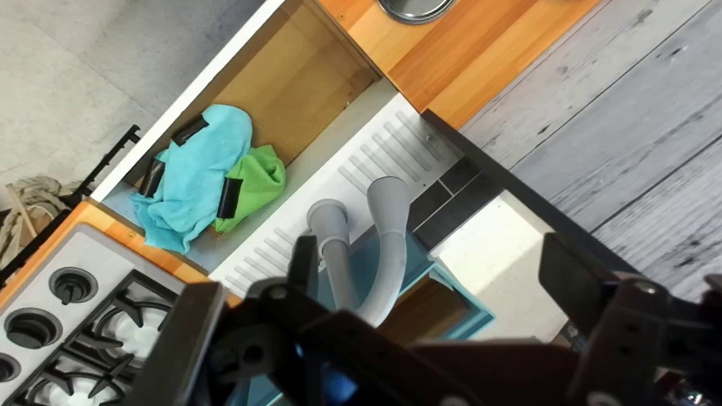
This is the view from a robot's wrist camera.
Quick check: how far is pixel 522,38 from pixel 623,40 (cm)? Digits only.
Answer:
9.0
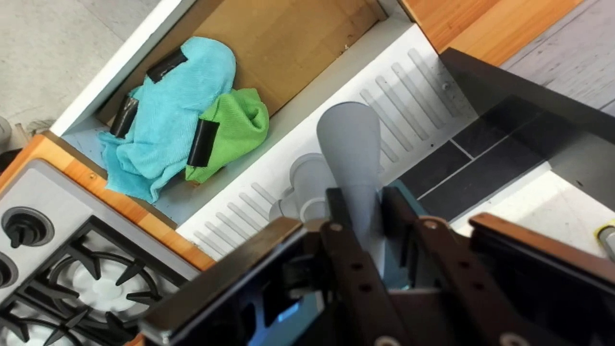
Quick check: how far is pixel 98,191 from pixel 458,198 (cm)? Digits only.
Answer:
35.6
